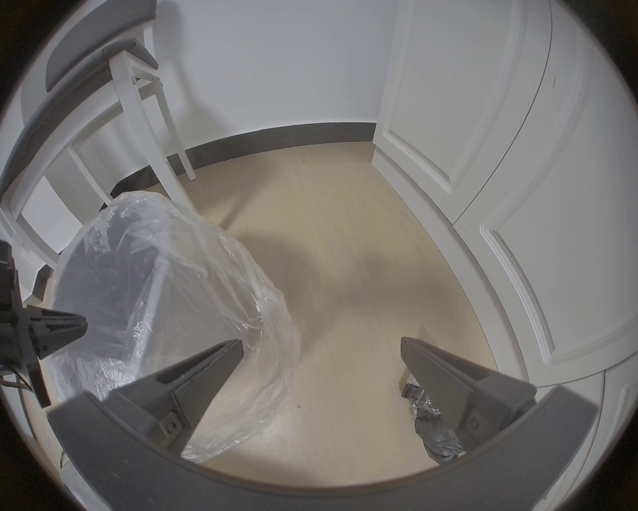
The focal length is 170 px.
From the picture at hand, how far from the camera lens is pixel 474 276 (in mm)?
297

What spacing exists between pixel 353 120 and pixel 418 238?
1.899 feet

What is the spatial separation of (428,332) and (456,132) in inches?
15.84

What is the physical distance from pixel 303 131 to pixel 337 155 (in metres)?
0.172

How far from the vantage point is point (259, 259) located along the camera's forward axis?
369 millimetres

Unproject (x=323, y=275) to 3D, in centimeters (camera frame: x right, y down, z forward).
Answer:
(1.0, 4.2, 35.4)

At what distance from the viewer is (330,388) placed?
24.3 centimetres

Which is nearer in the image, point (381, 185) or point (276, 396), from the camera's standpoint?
point (276, 396)

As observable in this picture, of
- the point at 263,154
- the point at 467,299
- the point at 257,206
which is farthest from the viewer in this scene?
the point at 263,154

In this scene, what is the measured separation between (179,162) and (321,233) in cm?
65.5

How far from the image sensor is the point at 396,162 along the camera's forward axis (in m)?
0.442

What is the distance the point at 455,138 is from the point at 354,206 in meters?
0.298

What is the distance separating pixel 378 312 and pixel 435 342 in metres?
0.139

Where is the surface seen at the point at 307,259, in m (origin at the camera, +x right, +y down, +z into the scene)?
(-0.025, 0.008, 0.373)

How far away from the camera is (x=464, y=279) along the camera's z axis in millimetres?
328

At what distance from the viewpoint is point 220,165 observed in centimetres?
58.0

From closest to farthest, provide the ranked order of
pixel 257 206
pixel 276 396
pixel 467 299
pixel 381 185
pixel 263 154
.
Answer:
pixel 276 396
pixel 467 299
pixel 257 206
pixel 381 185
pixel 263 154

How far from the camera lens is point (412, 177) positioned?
1.324ft

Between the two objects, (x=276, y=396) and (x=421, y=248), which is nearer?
(x=276, y=396)

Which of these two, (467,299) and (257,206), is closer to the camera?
(467,299)

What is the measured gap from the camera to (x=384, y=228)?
427 millimetres

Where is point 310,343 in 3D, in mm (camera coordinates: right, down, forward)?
(-15, 154, 284)

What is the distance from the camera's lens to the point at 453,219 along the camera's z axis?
12.32 inches
